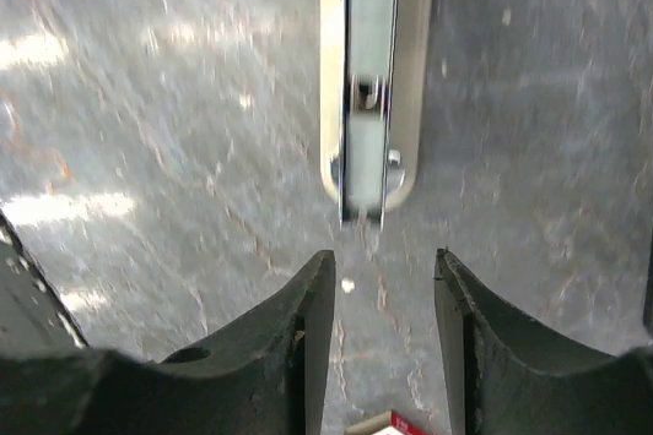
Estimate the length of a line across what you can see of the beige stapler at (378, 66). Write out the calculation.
True size ≈ 3.6 cm
Edges: (320, 66), (424, 66)
Size in the image = 424 − 320 = 104 px
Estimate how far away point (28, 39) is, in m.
0.167
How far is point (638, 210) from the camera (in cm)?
19.7
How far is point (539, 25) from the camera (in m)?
0.157
